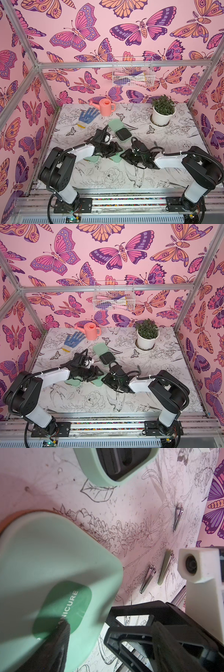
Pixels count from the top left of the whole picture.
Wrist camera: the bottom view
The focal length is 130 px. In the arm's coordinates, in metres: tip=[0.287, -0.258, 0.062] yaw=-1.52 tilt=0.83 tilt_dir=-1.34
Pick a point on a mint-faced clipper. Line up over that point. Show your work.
Mint-faced clipper: pixel (166, 568)
Spot straight below the gripper: (92, 613)
Gap right in the picture ≈ 0.228 m
Gap up in the picture ≈ -0.038 m (measured in the arm's xy plane; from this camera angle, the point appears above the landing spot)
Picture right, in the arm's axes = (cos(yaw), sin(yaw)) = (cos(-1.52), sin(-1.52)) = (0.051, -0.999)
Picture up, in the arm's axes = (-sin(yaw), cos(yaw)) = (0.999, 0.051)
Move = gap right × picture right + gap up × picture up = 0.228 × (0.051, -0.999) + (-0.038) × (0.999, 0.051) = (-0.026, -0.230) m
New position = tip + move = (0.287, -0.258) + (-0.026, -0.230) = (0.261, -0.488) m
Length of the move = √((-0.026)² + (-0.230)²) = 0.231 m
Lined up before the move (within 0.02 m)? 0.231 ≥ 0.02, so no
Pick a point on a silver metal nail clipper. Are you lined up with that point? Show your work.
Silver metal nail clipper: pixel (149, 579)
Spot straight below the gripper: (92, 613)
Gap right in the picture ≈ 0.148 m
Gap up in the picture ≈ -0.034 m (measured in the arm's xy plane; from this camera angle, the point appears above the landing spot)
Picture right, in the arm's axes = (cos(yaw), sin(yaw)) = (cos(-1.52), sin(-1.52)) = (0.051, -0.999)
Picture up, in the arm's axes = (-sin(yaw), cos(yaw)) = (0.999, 0.051)
Move = gap right × picture right + gap up × picture up = 0.148 × (0.051, -0.999) + (-0.034) × (0.999, 0.051) = (-0.026, -0.150) m
New position = tip + move = (0.287, -0.258) + (-0.026, -0.150) = (0.261, -0.408) m
Length of the move = √((-0.026)² + (-0.150)²) = 0.152 m
Lined up (within 0.02 m)? 0.152 ≥ 0.02, so no
